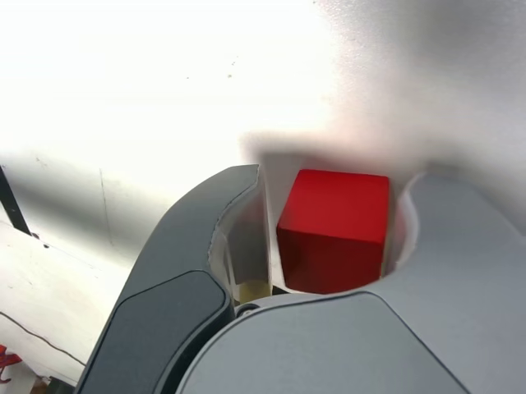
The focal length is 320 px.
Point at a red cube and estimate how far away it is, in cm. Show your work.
Location: (333, 221)
Edge pixels: (277, 228), (385, 237)
Size in pixels = √((385 − 277)² + (237 − 228)²) = 108 px
Actual size ≈ 3.8 cm
Depth = focal length × actual size / size in pixels = 320 × 3.8 / 108 = 11.3 cm
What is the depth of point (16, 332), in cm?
65.6
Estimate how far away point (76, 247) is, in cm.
29.0
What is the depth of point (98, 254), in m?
0.283
